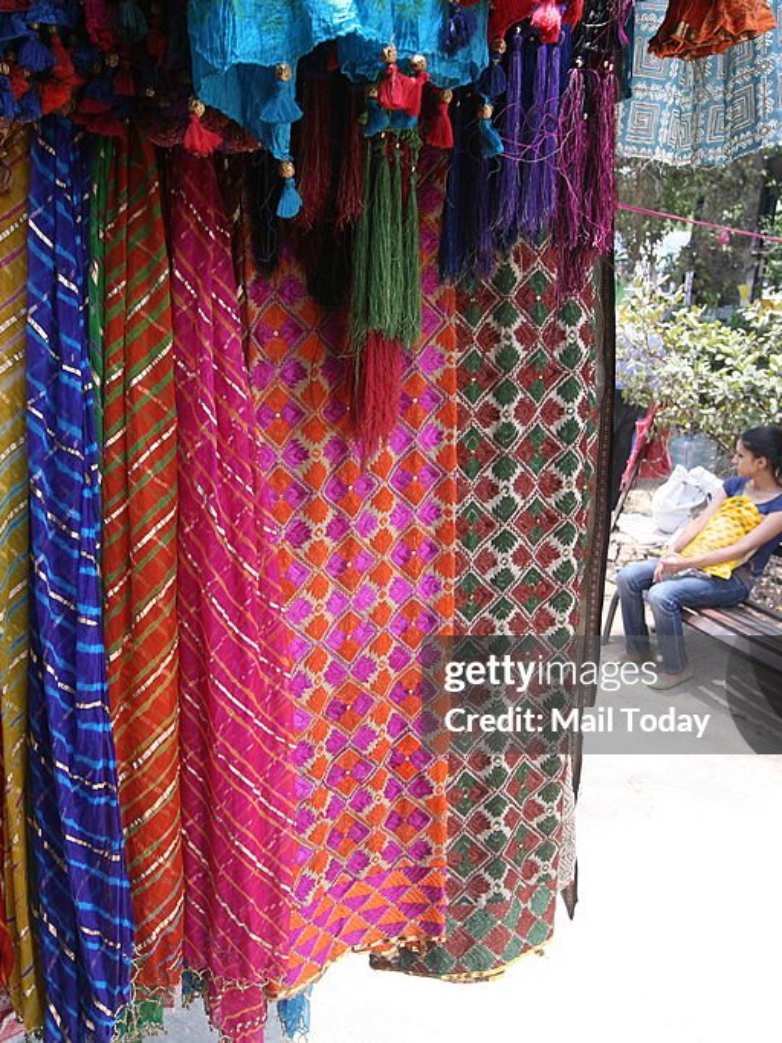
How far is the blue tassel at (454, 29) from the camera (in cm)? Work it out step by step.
Endpoints: (461, 0), (451, 52)
Physical span ≈ 5.9 cm
Span in pixels = √((461 − 451)² + (52 − 0)²) = 53 px
Focal length ≈ 910 px
Depth = focal length × physical span / span in pixels = 910 × 5.9 / 53 = 101.3 cm
